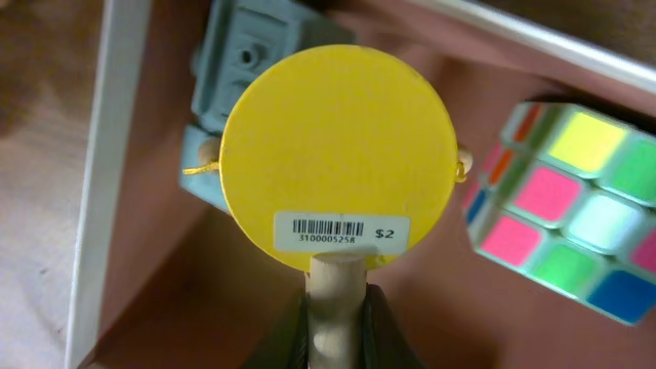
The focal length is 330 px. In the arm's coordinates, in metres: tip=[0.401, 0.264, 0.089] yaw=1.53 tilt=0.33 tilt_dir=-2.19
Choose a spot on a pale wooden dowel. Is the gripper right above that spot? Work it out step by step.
Pale wooden dowel: pixel (335, 282)
Going straight down, the gripper lands at: (374, 205)
Error right in the image ≈ 0.007 m, after correcting for the viewing angle (in raw pixels, the point is left of the landing spot)
Error up in the image ≈ 0.018 m, after correcting for the viewing angle (in raw pixels, the point is below the landing spot)
Image right, in the arm's axes = (cos(yaw), sin(yaw)) = (cos(1.53), sin(1.53)) = (0.041, 0.999)
Image up, in the arm's axes = (-sin(yaw), cos(yaw)) = (-0.999, 0.041)
Move = error right × image right + error up × image up = 0.007 × (0.041, 0.999) + 0.018 × (-0.999, 0.041) = (-0.018, 0.008) m
Target = tip + move = (0.401, 0.264) + (-0.018, 0.008) = (0.383, 0.272) m
Length of the move = √((-0.018)² + 0.008²) = 0.01970 m
Lined up (within 0.02 m)? 0.01970 < 0.02, so yes
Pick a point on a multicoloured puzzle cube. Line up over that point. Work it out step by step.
Multicoloured puzzle cube: pixel (559, 204)
Going straight down, the gripper lands at: (374, 205)
Error right in the image ≈ 0.067 m
Error up in the image ≈ 0.025 m
Image right, in the arm's axes = (cos(yaw), sin(yaw)) = (cos(1.53), sin(1.53)) = (0.041, 0.999)
Image up, in the arm's axes = (-sin(yaw), cos(yaw)) = (-0.999, 0.041)
Move = error right × image right + error up × image up = 0.067 × (0.041, 0.999) + 0.025 × (-0.999, 0.041) = (-0.022, 0.068) m
Target = tip + move = (0.401, 0.264) + (-0.022, 0.068) = (0.379, 0.332) m
Length of the move = √((-0.022)² + 0.068²) = 0.071 m
Already lined up (within 0.02 m)? 0.071 ≥ 0.02, so no
